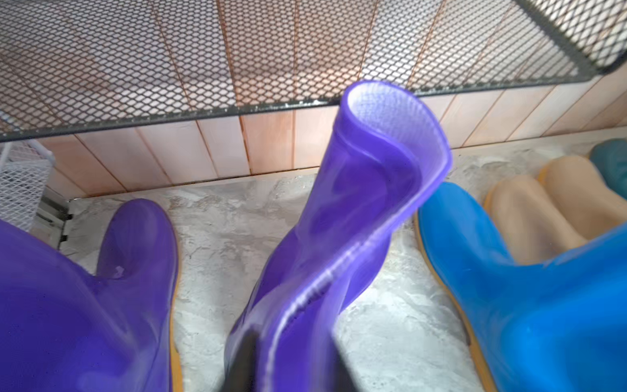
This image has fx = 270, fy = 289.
Camera distance of the spot at pixel column 129, row 359 (cm)?
18.8 cm

In this picture, how far from the camera is the spot at pixel column 253, row 350 (cm)?
7.8 cm

nearer the camera? the spot at pixel column 529, row 174 or the spot at pixel column 443, row 211
the spot at pixel column 443, row 211

How far is the spot at pixel column 67, row 288 from me, looking through this camera (cm)?
14.7 cm

Estimate depth: the spot at pixel column 215, row 239. Measure in cm.
34.2 cm

What's the camera's distance to the spot at pixel column 140, row 242 (cm)?
27.6 cm

